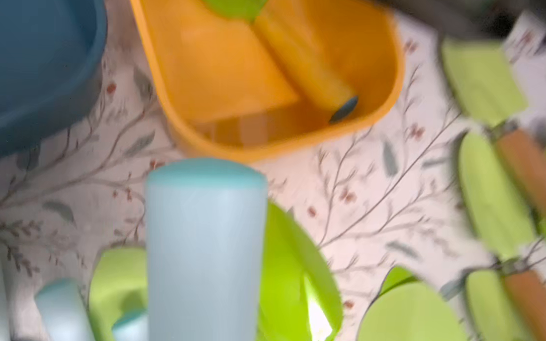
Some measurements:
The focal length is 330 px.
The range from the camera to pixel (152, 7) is 26.3cm.
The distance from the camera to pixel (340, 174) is 29.2cm.
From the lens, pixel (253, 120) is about 27.1cm away.
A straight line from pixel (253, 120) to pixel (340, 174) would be 8.2cm long.
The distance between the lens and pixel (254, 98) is 27.6cm.
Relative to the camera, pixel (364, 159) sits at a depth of 30.3cm.
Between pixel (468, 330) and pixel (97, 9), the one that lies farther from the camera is pixel (468, 330).
